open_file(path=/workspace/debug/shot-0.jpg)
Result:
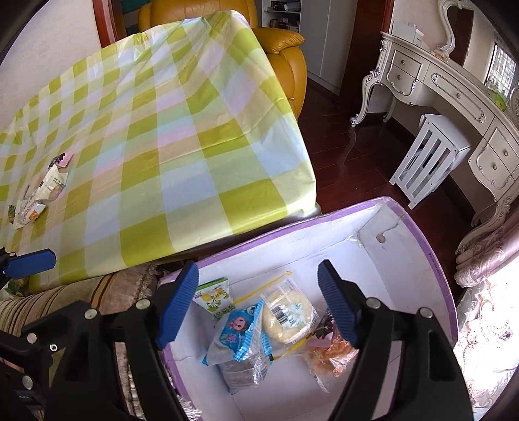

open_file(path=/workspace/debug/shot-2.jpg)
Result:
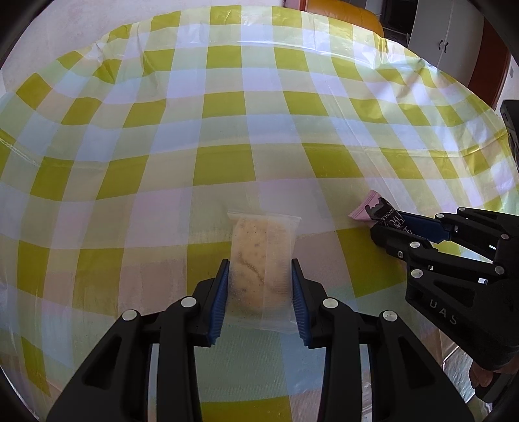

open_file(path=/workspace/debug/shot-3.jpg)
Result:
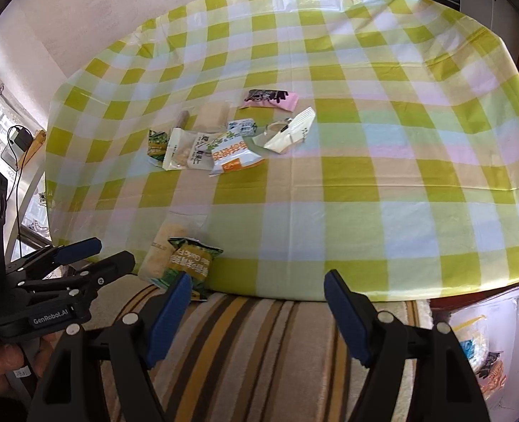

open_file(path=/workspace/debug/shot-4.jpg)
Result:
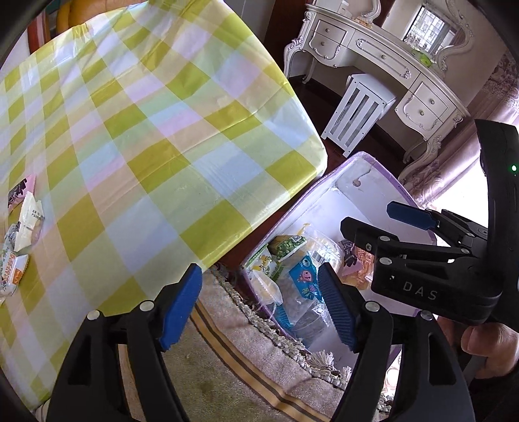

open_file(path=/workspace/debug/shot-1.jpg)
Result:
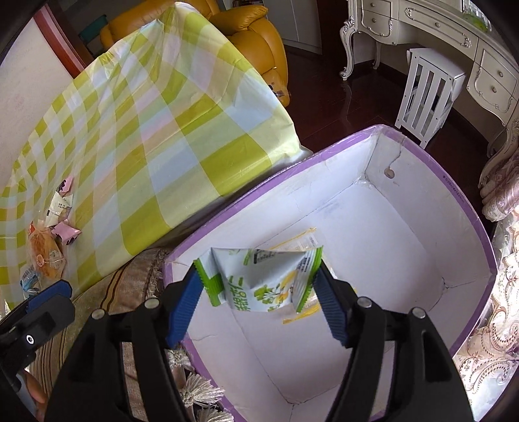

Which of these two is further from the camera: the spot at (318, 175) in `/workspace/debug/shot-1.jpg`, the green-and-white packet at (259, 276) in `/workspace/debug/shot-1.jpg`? The spot at (318, 175) in `/workspace/debug/shot-1.jpg`
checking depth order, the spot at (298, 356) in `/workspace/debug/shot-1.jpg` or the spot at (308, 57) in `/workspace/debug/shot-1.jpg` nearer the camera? The spot at (298, 356) in `/workspace/debug/shot-1.jpg`
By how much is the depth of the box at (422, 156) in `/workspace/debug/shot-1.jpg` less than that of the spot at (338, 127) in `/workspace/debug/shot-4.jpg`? 90.3cm
